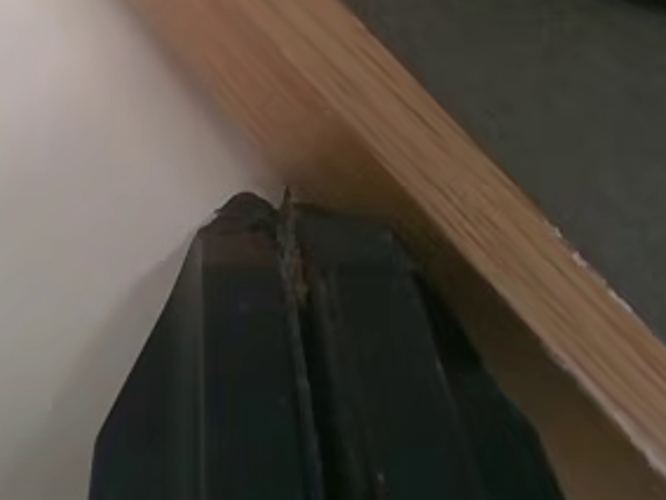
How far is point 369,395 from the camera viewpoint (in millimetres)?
64

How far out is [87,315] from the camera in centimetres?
9.7

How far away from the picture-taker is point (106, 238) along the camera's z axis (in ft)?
0.332

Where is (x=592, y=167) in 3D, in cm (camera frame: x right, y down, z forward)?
(2.5, -0.8, 9.5)

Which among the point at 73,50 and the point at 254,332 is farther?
the point at 73,50

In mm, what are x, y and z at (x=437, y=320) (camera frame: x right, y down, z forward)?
(8, 6, 79)

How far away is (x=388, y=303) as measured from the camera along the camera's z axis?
73 millimetres

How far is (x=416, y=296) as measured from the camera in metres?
0.075

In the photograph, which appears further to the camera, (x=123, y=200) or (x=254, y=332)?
(x=123, y=200)

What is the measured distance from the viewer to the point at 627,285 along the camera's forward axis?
0.090 metres

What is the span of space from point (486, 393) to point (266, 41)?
1.56 inches

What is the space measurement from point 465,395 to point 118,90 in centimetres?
6.0

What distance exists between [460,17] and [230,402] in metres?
0.052

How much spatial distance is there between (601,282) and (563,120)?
0.057 feet

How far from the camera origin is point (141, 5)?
0.105 m

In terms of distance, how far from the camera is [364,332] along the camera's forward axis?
0.070 m

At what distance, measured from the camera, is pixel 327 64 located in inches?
3.49

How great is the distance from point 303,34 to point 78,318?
38 mm

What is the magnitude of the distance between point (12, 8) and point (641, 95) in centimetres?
7.4

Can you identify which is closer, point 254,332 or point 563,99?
point 254,332

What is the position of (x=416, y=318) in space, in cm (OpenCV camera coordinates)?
(0.6, 0.5, 7.2)
